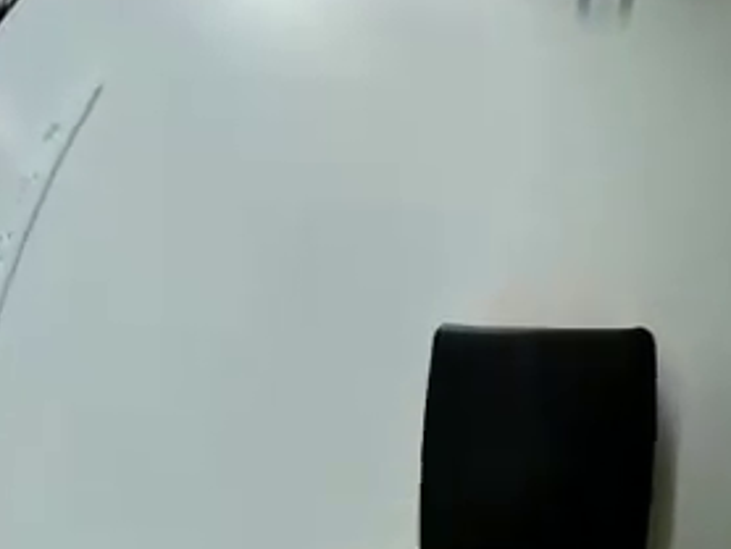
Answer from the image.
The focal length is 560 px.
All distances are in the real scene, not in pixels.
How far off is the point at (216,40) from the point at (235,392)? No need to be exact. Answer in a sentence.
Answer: The direct distance between the point at (235,392) and the point at (216,40) works out to 20 centimetres.
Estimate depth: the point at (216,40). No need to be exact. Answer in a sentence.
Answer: In camera coordinates, the point at (216,40) has a depth of 28 centimetres.
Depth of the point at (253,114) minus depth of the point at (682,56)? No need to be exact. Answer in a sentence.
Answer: Along the optical axis, the point at (253,114) is offset behind the point at (682,56) by 7 centimetres.
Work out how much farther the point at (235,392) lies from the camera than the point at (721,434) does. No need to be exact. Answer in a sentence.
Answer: The depth gap between the point at (721,434) and the farther point at (235,392) is 6 centimetres.
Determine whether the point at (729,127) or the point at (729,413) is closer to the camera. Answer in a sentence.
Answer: Between the point at (729,127) and the point at (729,413), the lens is nearest to the point at (729,413).
